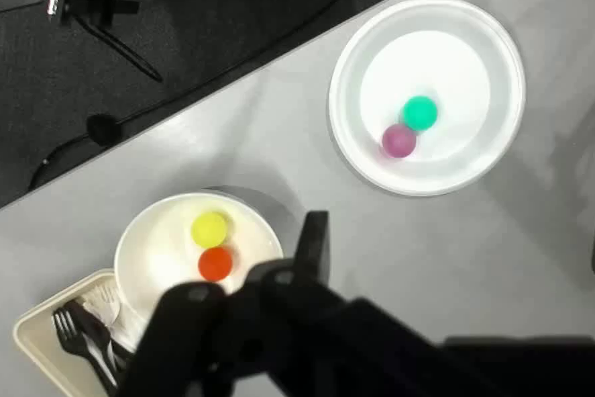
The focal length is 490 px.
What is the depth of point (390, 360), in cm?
8.3
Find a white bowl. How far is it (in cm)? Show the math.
Position in the image: (432, 50)
Edges: (329, 97), (524, 97)
Size in the image = 524 - 329 = 195 px
True size ≈ 22.1 cm
Distance from the camera = focal length · true size / size in the image = 490 · 22.1 / 195 = 55.5 cm
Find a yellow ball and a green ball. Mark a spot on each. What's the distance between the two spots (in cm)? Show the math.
Yellow ball: pixel (208, 231), depth ≈ 55.1 cm
Green ball: pixel (420, 108), depth ≈ 54.0 cm
Difference across the image ≈ 27.2 cm
Depth difference = 55.1 - 54.0 = 1.1 cm
Total distance = √(difference across the image² + depth difference²) = √(27.2² + 1.1²) = 27.2 cm
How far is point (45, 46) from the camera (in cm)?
123.3
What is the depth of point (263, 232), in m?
0.571
